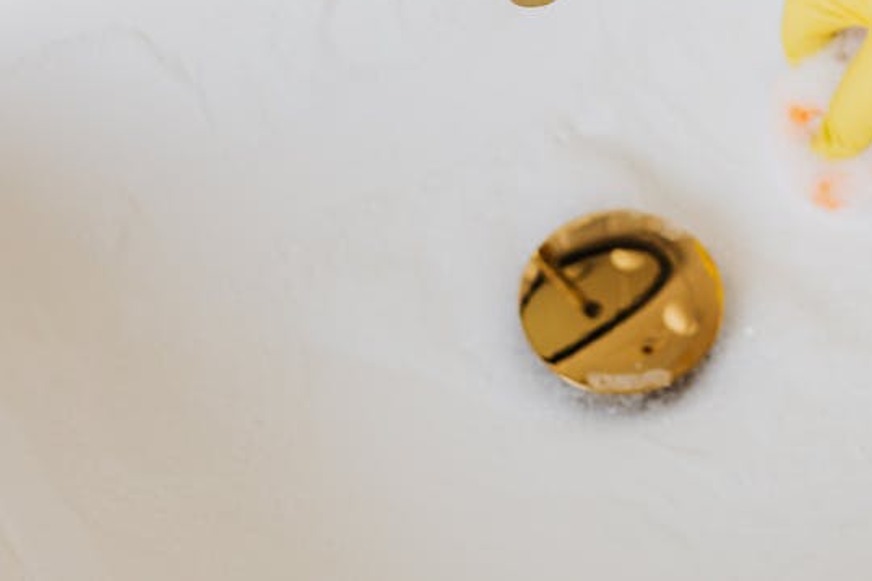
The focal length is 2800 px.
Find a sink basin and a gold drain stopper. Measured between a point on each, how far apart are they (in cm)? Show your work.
Sink basin: at (413, 135), depth ≈ 94.0 cm
Gold drain stopper: at (621, 302), depth ≈ 91.9 cm
Difference in the image plane ≈ 8.9 cm
Depth difference = 94.0 − 91.9 = 2.1 cm
Straight-line distance = √(difference in the image plane² + depth difference²) = √(8.9² + 2.1²) = 9.1 cm
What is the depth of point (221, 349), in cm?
88.9
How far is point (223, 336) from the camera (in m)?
0.892
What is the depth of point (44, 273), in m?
0.867
